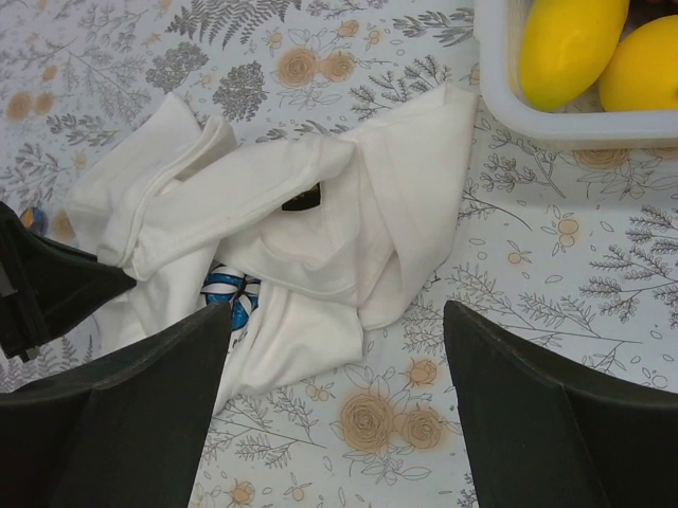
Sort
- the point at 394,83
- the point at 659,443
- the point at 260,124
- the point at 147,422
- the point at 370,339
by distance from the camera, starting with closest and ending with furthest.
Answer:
1. the point at 659,443
2. the point at 147,422
3. the point at 370,339
4. the point at 394,83
5. the point at 260,124

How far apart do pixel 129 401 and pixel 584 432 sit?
0.262 feet

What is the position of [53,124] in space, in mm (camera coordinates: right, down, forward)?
(-324, -153, 467)

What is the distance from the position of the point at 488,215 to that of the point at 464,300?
6.6 cm

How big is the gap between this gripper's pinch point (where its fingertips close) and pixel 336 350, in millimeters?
174

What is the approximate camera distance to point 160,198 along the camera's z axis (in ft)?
0.97

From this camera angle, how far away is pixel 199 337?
11.7 cm

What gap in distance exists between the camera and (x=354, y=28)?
373 millimetres

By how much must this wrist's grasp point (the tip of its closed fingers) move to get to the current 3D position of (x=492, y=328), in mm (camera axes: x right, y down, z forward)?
(43, 0, -36)

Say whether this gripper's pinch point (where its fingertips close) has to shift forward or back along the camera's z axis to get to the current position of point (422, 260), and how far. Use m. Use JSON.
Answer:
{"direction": "forward", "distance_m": 0.147}

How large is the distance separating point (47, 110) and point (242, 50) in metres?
0.25

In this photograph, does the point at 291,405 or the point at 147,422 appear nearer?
the point at 147,422

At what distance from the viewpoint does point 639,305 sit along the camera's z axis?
27.1 centimetres

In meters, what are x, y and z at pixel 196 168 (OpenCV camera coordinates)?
(-0.107, -0.067, 0.310)

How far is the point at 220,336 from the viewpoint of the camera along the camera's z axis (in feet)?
0.45

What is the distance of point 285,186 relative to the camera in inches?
11.43

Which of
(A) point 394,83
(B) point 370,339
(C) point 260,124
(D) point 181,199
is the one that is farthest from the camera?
(C) point 260,124

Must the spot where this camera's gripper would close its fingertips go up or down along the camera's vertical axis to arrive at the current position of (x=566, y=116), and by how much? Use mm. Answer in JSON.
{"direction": "up", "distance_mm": 90}

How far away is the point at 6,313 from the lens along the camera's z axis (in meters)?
0.25

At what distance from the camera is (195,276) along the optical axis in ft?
0.96

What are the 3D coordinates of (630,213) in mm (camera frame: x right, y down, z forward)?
(200, -31, 282)

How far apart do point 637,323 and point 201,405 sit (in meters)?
0.28

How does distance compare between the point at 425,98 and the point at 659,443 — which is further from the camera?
the point at 425,98

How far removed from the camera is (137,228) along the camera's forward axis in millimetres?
301

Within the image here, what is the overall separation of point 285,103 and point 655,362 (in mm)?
347

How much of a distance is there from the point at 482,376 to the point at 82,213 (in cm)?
42.2

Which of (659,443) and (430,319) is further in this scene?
(430,319)
